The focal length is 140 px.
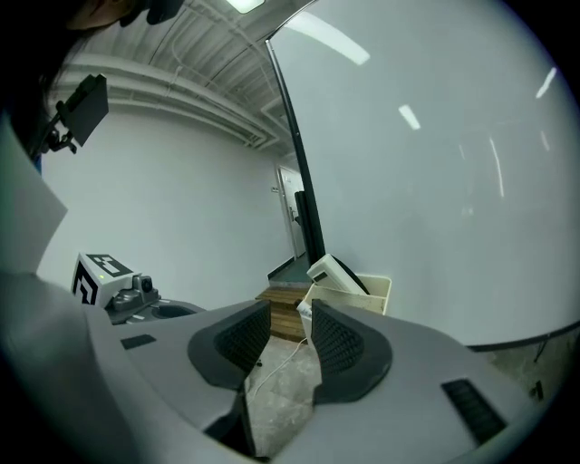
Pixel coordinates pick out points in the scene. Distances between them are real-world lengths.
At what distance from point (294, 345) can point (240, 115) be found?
2613 mm

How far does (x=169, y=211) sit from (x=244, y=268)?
1.06m

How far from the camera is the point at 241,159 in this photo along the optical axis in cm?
186.3

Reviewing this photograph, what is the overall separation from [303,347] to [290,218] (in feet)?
7.39

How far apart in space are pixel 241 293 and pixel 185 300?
0.68 m

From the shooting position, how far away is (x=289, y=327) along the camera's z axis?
3.904ft

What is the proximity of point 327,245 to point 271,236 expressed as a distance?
2.04 metres

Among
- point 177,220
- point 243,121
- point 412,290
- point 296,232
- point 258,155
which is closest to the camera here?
point 412,290

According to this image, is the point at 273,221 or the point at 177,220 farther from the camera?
the point at 273,221

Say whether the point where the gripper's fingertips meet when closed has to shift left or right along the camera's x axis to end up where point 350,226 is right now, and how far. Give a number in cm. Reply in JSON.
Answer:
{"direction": "right", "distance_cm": 10.6}

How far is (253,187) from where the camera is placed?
2.03 metres

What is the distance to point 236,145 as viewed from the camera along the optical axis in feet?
5.87

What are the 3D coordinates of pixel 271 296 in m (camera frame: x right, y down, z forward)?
(-0.257, 0.851, 1.692)

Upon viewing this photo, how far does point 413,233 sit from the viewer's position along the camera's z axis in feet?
0.50

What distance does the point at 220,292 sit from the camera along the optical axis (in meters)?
1.32

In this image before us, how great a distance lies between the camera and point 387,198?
16.9cm

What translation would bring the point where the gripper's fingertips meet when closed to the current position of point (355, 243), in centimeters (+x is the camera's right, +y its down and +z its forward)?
(11.5, -3.4, 11.0)

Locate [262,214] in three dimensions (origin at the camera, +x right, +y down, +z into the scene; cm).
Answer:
(-45.5, -28.2, 213.7)

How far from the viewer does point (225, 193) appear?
1572 millimetres

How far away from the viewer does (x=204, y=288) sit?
117.7cm

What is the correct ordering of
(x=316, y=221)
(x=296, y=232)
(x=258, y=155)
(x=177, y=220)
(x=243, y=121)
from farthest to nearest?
(x=296, y=232) → (x=258, y=155) → (x=243, y=121) → (x=177, y=220) → (x=316, y=221)

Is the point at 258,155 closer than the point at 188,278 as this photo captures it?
No

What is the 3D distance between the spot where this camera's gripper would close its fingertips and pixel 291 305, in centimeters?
155.5

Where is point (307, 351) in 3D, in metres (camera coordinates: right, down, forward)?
(0.144, 1.031, 0.961)

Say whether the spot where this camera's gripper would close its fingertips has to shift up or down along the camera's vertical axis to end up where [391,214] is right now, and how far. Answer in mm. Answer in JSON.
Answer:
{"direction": "up", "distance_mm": 78}

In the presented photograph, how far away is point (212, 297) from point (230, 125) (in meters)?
2.21

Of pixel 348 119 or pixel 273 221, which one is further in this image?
pixel 273 221
